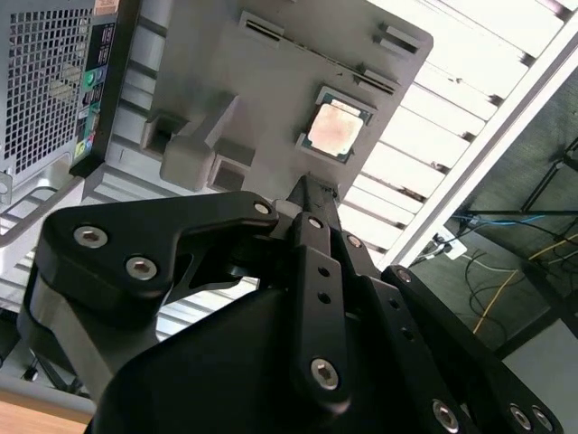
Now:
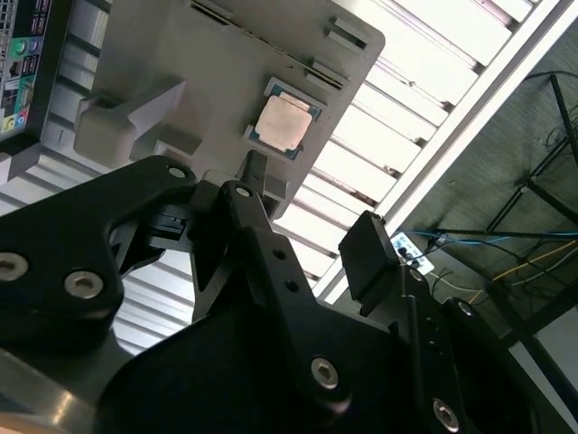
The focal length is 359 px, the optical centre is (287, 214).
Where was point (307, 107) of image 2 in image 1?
[358, 112]
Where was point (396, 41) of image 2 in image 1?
[443, 40]
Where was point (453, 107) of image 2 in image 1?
[502, 100]
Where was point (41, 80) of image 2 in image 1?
[105, 105]
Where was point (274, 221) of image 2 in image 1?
hidden
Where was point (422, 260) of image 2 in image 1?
[454, 243]
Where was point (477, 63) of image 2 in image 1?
[526, 55]
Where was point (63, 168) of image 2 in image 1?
[124, 184]
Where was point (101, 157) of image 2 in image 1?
[185, 182]
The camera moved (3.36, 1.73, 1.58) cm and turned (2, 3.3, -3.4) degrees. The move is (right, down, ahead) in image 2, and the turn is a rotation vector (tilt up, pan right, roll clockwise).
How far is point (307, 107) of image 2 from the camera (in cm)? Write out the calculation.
In image 1: (358, 112)
Lens distortion: small
Corrected for the turn = (358, 112) rotated by (-2, -3.3, 3.4) degrees = (342, 130)
Parallax in x = 342 - 307 = 35 px
Pixels from centre = 342 - 287 = 55 px
Depth = (focal length * move right - pixels from centre * move ahead) / parallax = (359 * 3.36 - 55 * 1.58) / 35 = (1206.24 - 86.9) / 35 = 1119.34 / 35 = 32.0 cm
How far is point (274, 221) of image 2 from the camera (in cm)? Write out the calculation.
In image 1: hidden, so can't triangulate
Depth by eye: about 40.0 cm
